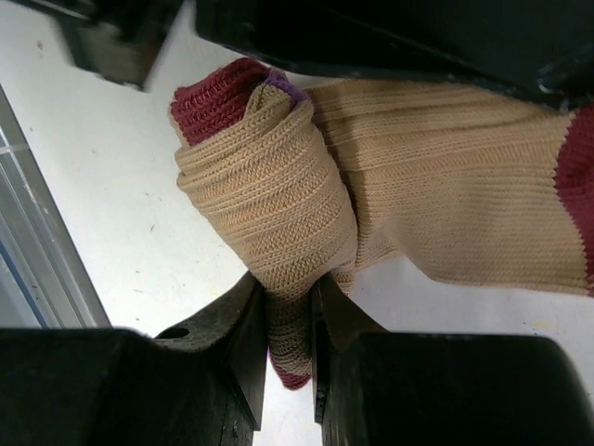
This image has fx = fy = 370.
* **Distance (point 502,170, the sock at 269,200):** 60 millimeters
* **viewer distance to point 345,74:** 69 millimeters
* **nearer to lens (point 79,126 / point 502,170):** point 502,170
